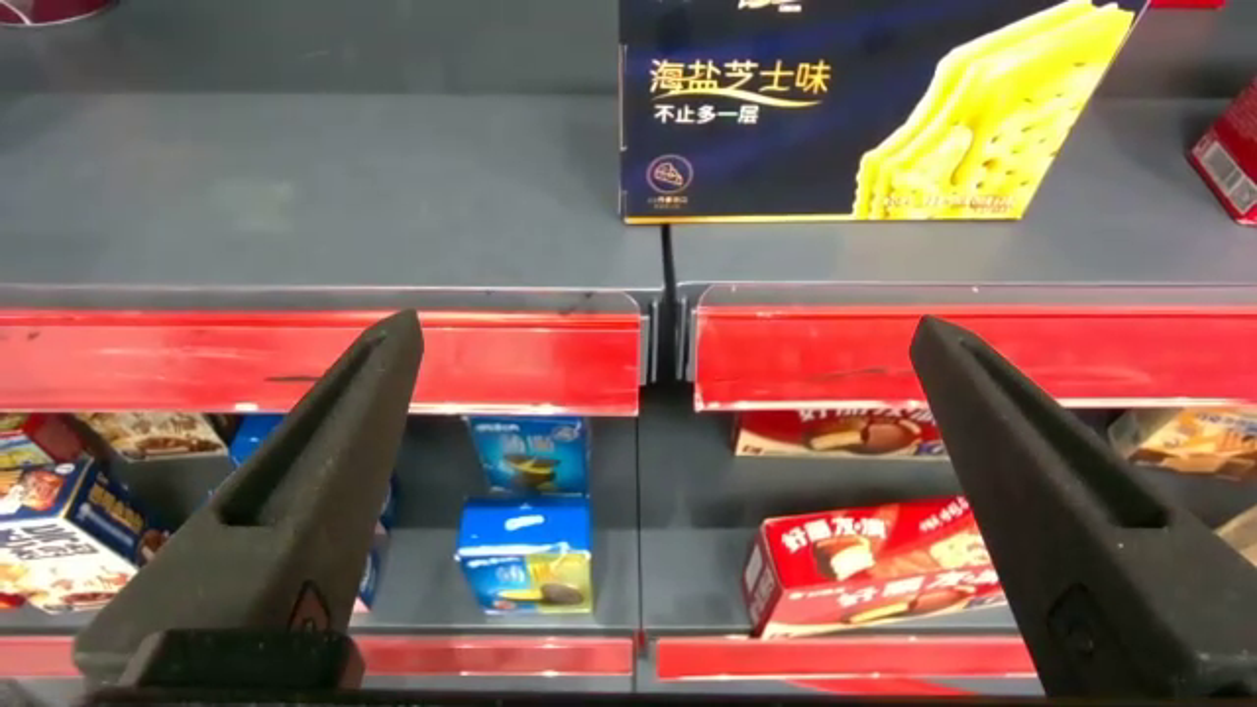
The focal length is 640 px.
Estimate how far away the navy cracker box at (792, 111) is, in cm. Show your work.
True span ≈ 15.6 cm
Endpoints: (619, 111), (1083, 111)
Span in the image = 1083 - 619 = 464 px
Depth = focal length · true span / span in the image = 640 · 15.6 / 464 = 21.5 cm
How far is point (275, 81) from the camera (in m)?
0.326
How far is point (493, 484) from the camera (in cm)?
57.4
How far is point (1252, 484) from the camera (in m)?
0.575
